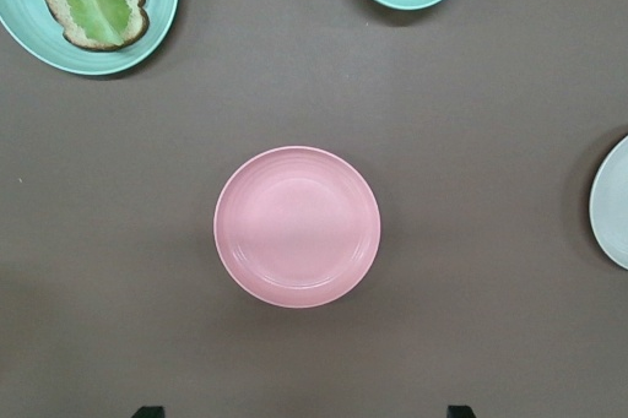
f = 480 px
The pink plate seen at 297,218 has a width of 19.7 centimeters.
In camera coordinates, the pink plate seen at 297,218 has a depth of 58.5 centimeters.
